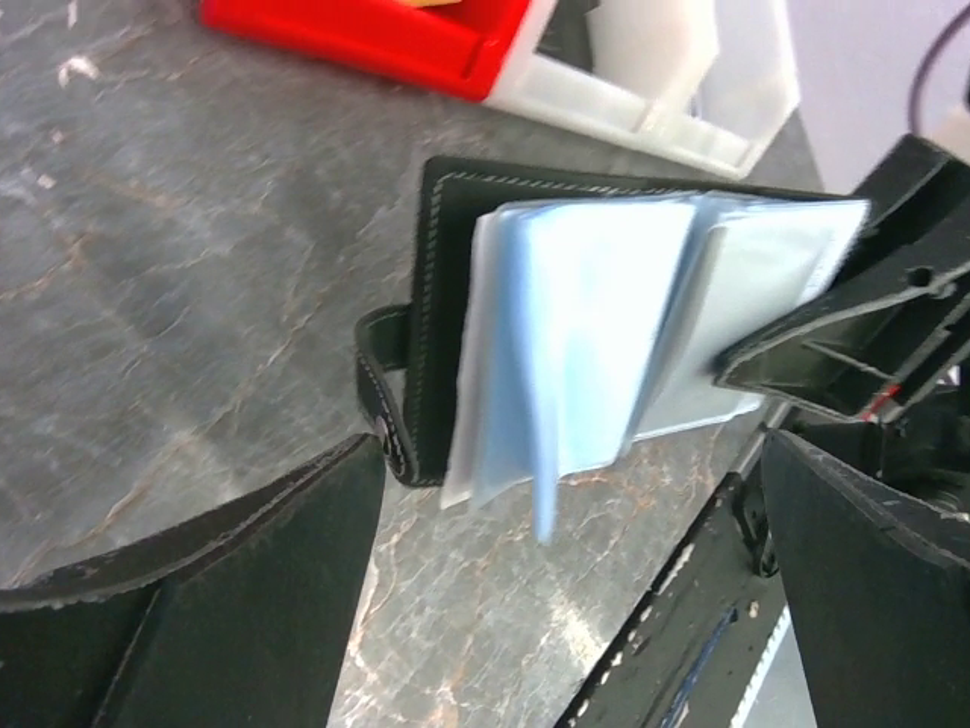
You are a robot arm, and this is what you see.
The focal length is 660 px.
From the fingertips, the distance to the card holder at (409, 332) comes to 2 in.
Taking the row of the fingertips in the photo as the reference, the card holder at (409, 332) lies above it.
